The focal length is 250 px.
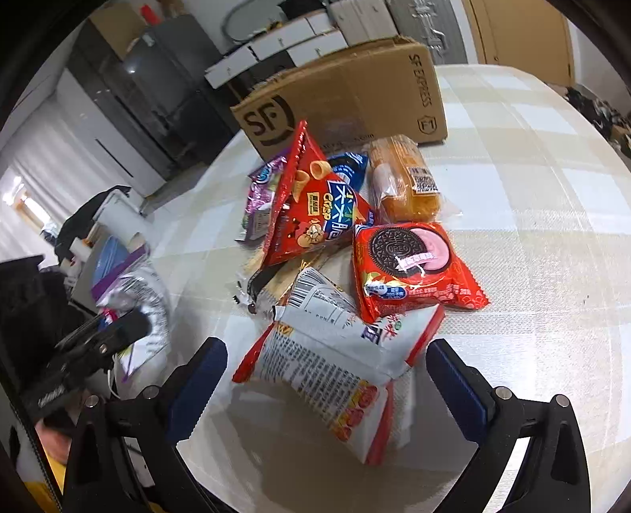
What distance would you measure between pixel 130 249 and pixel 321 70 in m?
0.854

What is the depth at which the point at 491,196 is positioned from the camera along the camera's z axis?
0.165 meters

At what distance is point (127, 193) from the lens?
148.9 centimetres

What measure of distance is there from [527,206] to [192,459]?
365mm

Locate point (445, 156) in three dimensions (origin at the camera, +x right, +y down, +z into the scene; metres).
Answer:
(0.133, -0.107, 0.214)

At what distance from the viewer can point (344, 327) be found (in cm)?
11.5

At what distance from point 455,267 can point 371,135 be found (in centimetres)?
17.7

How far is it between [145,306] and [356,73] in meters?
0.261

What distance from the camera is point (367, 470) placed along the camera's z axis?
0.098 metres

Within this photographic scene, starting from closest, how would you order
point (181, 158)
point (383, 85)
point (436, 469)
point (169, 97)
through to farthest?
point (436, 469)
point (383, 85)
point (169, 97)
point (181, 158)

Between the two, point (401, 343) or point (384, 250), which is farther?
point (384, 250)

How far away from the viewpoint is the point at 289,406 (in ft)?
0.468

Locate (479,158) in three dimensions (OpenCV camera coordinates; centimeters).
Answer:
(16.4, -10.2, 19.3)

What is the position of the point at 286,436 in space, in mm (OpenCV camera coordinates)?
(-21, 119, 130)

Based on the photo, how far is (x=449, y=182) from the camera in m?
0.192

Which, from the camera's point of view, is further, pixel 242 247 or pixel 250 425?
pixel 242 247

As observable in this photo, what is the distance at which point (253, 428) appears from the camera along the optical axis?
0.141 meters

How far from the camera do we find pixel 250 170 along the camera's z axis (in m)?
0.383

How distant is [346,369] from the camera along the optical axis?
0.103 meters

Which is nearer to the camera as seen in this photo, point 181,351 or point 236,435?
point 236,435

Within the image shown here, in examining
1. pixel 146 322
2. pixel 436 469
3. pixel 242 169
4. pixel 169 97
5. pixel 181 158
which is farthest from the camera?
pixel 181 158

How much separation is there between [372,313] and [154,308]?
0.481ft

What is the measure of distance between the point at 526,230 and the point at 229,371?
0.265 m
